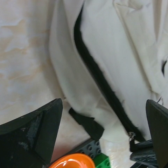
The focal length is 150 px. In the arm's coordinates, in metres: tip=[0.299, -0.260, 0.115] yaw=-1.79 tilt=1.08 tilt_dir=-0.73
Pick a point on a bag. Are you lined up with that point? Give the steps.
Bag: pixel (127, 59)
Where the gripper would land if lowered straight down: (57, 97)
Gap right in the picture ≈ 0.152 m
Gap up in the picture ≈ 0.072 m
Picture right, in the arm's axes = (cos(yaw), sin(yaw)) = (cos(-1.79), sin(-1.79)) = (-0.217, -0.976)
Picture up, in the arm's axes = (-sin(yaw), cos(yaw)) = (0.976, -0.217)
Move = gap right × picture right + gap up × picture up = 0.152 × (-0.217, -0.976) + 0.072 × (0.976, -0.217) = (0.037, -0.164) m
Target = tip + move = (0.299, -0.260) + (0.037, -0.164) = (0.336, -0.424) m
Length of the move = √(0.037² + (-0.164)²) = 0.168 m
Lined up (within 0.02 m)? 0.168 ≥ 0.02, so no
